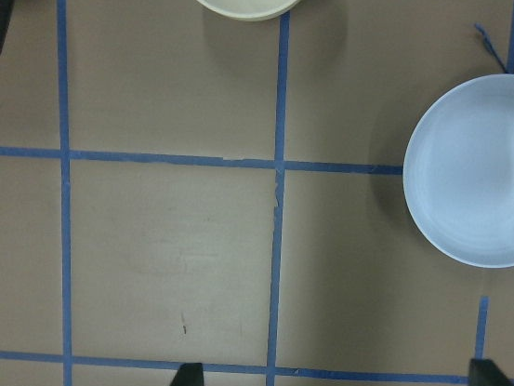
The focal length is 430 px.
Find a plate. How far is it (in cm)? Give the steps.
Position in the image: (493, 157)
Edge pixels: (471, 264), (508, 75)
Size in the image = sqrt((508 - 471)**2 + (264 - 75)**2) = 193 px
Real size ~ 20.1 cm
Distance from the camera = focal length * real size / size in the image = 430 * 20.1 / 193 = 44.8 cm
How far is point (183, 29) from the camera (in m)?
0.47
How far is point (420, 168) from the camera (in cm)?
47.5
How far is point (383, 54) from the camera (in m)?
0.47
